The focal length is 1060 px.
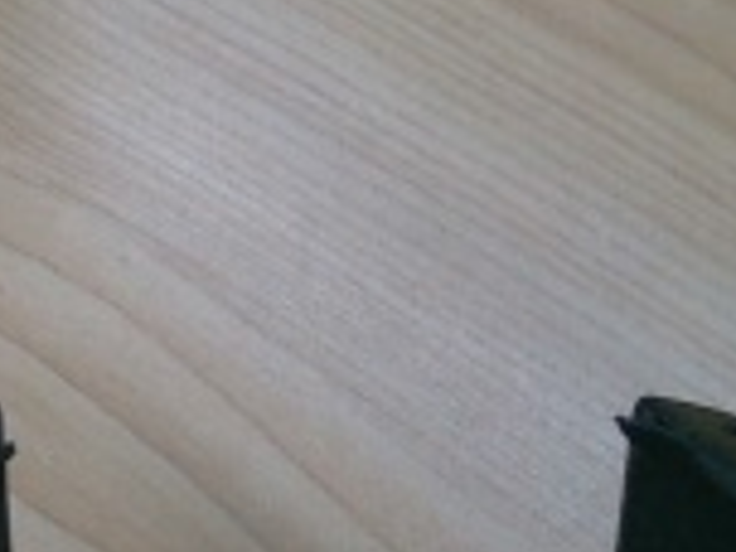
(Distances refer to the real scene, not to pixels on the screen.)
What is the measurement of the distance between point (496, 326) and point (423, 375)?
1.4 centimetres

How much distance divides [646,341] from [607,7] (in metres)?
0.062

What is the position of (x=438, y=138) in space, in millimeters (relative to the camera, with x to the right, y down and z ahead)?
(11, -22, 180)

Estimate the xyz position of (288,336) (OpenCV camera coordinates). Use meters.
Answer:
(-0.013, 0.010, 0.164)

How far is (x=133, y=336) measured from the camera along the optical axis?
0.162 m

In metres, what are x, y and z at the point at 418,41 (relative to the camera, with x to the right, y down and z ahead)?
(0.008, -0.040, 0.188)

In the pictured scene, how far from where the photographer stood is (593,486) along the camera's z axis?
15.6 cm

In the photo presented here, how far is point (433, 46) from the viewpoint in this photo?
188 millimetres

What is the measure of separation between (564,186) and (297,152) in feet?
0.142

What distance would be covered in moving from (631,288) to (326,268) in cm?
4.7

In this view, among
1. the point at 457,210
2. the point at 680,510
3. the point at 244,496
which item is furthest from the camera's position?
the point at 457,210

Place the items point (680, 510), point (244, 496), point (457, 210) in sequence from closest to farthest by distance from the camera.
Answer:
1. point (680, 510)
2. point (244, 496)
3. point (457, 210)

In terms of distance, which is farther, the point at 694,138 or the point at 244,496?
the point at 694,138

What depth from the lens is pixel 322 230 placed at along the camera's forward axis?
0.172m

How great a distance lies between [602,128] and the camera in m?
0.182

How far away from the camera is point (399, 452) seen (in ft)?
0.512

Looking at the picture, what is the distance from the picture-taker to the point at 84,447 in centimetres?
15.4

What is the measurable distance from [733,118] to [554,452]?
65 mm

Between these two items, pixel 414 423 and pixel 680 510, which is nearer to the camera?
pixel 680 510

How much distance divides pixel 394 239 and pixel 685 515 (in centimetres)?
8.8

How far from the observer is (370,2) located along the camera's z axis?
192mm

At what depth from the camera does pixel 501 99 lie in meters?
0.184
